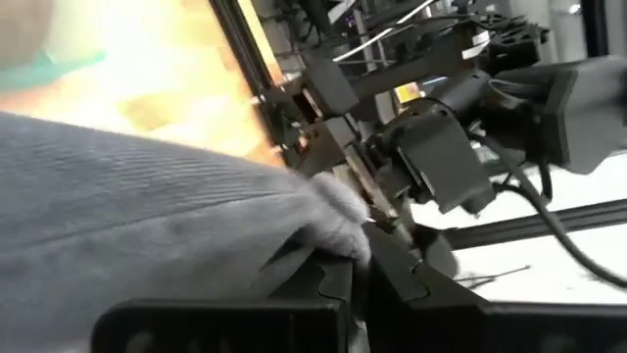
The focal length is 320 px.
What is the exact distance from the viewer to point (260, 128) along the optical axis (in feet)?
2.152

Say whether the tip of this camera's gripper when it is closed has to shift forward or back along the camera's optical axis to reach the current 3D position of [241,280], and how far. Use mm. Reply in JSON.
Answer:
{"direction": "back", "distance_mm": 29}

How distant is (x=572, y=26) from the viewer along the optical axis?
9.016 ft

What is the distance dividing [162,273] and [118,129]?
0.352 m

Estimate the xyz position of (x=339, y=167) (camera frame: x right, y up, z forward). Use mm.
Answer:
(17, 9, 237)

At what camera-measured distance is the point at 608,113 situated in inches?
7.48

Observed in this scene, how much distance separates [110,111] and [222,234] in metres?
0.362

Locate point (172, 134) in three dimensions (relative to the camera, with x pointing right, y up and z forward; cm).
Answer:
(-19.7, 6.1, 43.5)

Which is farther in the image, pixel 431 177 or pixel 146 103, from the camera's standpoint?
pixel 146 103

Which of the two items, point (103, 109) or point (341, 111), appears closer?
point (341, 111)

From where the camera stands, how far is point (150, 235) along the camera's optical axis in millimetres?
75

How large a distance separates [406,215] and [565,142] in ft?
0.357

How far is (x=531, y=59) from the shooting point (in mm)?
254

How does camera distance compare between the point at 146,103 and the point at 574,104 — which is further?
the point at 146,103

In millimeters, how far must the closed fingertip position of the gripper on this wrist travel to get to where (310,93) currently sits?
139

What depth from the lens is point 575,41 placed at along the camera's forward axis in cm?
277.2

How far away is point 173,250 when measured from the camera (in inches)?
2.99

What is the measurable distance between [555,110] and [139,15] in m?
0.491

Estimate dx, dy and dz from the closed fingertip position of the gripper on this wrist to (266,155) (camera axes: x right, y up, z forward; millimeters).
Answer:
(-112, 68, 543)

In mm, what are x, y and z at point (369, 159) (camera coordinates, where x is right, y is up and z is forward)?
(39, 15, 233)

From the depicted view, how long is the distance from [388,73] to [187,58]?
334 millimetres

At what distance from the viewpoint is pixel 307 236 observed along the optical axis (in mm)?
82

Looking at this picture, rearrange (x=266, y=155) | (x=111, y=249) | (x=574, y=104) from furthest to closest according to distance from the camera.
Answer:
(x=266, y=155) > (x=574, y=104) > (x=111, y=249)

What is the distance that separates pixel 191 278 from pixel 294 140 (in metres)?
0.619

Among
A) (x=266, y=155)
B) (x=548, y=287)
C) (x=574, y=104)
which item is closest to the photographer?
(x=574, y=104)

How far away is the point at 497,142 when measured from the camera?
0.697 feet

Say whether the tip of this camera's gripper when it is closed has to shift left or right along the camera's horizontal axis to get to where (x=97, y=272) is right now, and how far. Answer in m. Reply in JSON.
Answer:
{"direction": "left", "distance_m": 0.061}
